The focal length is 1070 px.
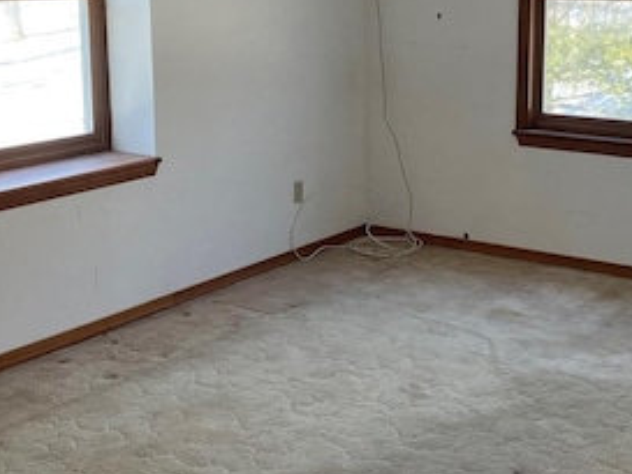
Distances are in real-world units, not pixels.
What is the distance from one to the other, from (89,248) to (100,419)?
922 millimetres

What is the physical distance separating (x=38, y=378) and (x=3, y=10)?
1.37 metres

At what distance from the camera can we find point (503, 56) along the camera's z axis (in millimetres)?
5146

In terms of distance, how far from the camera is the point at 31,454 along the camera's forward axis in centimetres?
345

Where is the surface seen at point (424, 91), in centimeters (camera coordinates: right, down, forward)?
(56, -75, 546)

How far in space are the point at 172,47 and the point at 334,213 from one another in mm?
1456

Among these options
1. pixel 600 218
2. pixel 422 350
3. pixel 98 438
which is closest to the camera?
pixel 98 438

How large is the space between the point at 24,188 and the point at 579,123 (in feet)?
8.40

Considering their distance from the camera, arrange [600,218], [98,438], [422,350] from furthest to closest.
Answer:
[600,218] → [422,350] → [98,438]

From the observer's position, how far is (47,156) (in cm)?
444

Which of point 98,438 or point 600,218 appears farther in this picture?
point 600,218

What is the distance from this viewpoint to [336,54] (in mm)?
5443

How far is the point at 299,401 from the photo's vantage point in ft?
12.3

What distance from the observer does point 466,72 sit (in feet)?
17.4

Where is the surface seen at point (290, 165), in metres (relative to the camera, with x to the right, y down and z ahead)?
(-0.12, -0.36, 5.30)

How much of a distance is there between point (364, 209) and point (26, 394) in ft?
7.89

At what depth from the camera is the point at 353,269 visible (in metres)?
5.22

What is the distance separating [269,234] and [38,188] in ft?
4.63

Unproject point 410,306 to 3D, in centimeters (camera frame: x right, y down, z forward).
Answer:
(42, 30, 467)

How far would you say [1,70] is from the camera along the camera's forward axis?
418cm

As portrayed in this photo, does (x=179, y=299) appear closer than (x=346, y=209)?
Yes

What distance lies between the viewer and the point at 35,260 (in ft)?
13.7

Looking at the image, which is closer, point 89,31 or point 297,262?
point 89,31
